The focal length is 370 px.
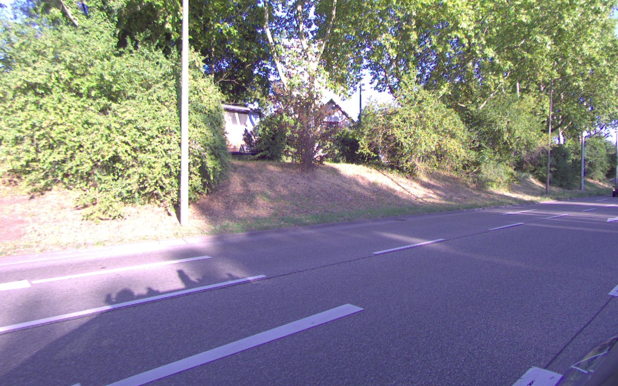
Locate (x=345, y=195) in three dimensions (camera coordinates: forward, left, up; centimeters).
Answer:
(1816, -175, -10)

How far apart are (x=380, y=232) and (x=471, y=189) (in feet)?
64.2

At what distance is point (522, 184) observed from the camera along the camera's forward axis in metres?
36.5

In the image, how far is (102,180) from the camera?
9.79 metres

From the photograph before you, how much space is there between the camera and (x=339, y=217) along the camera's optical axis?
44.4 ft

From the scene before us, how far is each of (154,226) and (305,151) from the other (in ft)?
32.7

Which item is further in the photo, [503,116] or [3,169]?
[503,116]

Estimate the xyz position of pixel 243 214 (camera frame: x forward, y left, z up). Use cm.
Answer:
(1265, 225, -70)

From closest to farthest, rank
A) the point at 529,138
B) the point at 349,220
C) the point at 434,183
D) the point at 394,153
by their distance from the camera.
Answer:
1. the point at 349,220
2. the point at 434,183
3. the point at 394,153
4. the point at 529,138

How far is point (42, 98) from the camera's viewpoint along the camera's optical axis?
9.70 metres

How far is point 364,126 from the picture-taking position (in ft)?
87.3

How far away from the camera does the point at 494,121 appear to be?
1233 inches

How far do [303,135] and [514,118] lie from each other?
20119 millimetres

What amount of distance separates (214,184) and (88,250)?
589 centimetres

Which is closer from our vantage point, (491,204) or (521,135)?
(491,204)

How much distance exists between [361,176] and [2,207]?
17.0m

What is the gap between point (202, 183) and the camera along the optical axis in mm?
13239

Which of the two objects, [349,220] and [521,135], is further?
[521,135]

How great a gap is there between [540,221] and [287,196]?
9.50 metres

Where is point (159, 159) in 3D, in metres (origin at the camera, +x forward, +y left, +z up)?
(10.01, 4.13, 0.88)

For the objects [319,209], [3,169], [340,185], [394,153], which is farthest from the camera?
[394,153]

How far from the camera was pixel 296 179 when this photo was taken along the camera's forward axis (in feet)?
59.7

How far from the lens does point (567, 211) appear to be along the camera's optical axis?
18642mm
